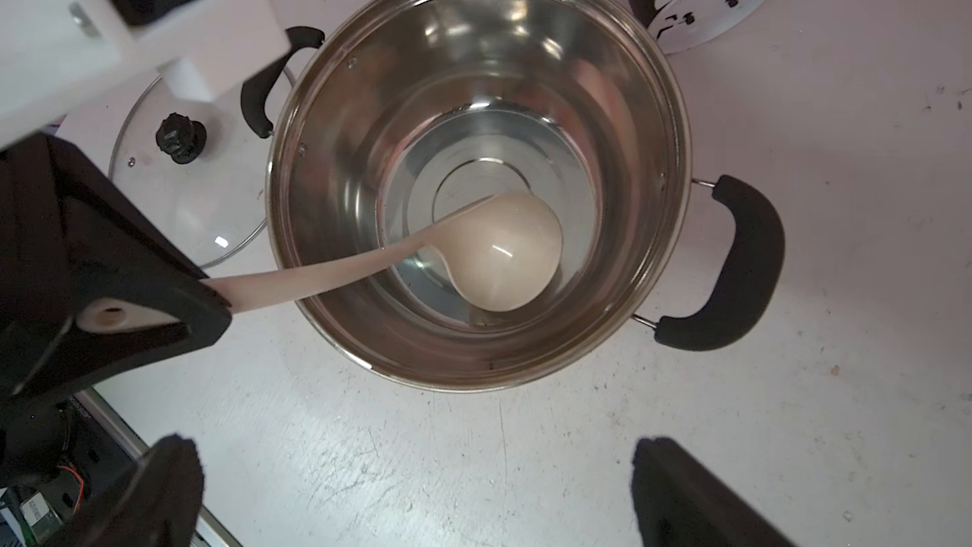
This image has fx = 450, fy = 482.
Viewed through the wrist-mounted camera, the steel pot near [493, 80] is displaced vertically from the gripper's boresight by 0.7 cm up.
The gap from the gripper tips to the spoon near [497, 243] is around 24.7 cm.
To be level with the steel pot near [493, 80], the gripper must still advance 32.1 cm.
Lining my fingers up with the steel pot near [493, 80] takes a sideways move of 5.5 cm right.
